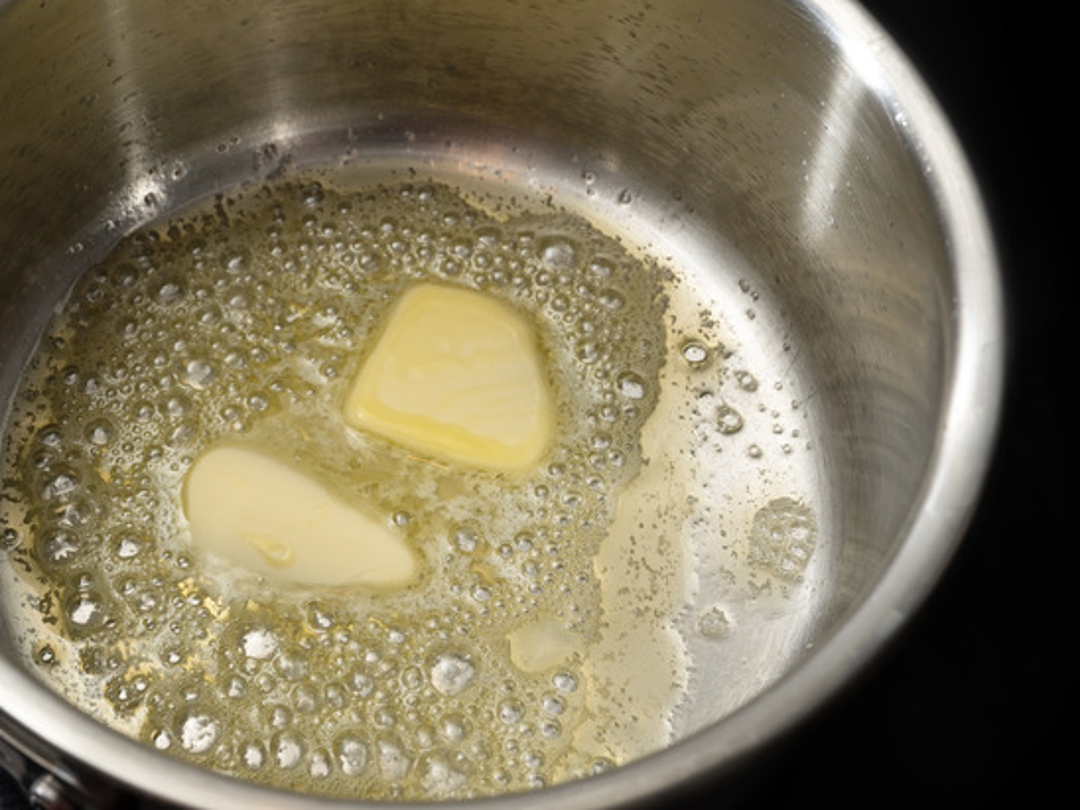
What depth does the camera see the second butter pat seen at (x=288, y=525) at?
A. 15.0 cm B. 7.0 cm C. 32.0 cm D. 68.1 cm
C
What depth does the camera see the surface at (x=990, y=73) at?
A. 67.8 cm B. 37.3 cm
B
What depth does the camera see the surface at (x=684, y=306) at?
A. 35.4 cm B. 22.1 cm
A
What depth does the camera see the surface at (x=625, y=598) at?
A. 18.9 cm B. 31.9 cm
B
